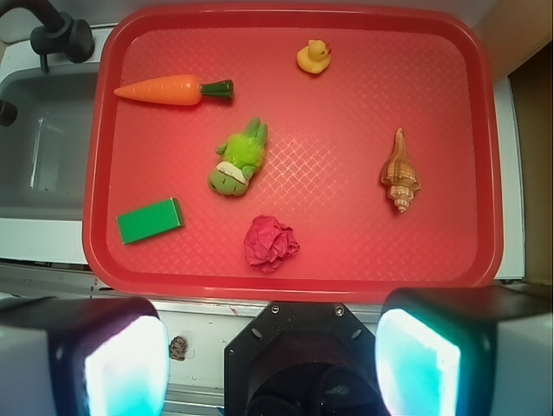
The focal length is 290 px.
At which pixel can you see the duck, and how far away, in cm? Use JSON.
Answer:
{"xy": [313, 58], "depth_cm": 27.9}

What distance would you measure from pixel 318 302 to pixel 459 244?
0.153 m

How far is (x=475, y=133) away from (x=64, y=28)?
449 millimetres

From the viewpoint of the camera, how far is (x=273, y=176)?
0.932 ft

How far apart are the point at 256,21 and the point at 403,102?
17.9 centimetres

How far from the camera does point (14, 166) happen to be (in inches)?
12.01

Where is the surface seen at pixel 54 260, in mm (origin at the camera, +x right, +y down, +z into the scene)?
(-220, 51, 287)

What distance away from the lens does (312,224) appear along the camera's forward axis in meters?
0.279

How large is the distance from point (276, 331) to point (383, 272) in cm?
11.8

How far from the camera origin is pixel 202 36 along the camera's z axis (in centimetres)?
30.2

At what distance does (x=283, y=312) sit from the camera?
25.4 centimetres

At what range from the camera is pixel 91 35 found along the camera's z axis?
309mm

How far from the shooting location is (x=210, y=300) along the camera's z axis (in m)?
0.279

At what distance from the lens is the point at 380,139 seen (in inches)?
11.26
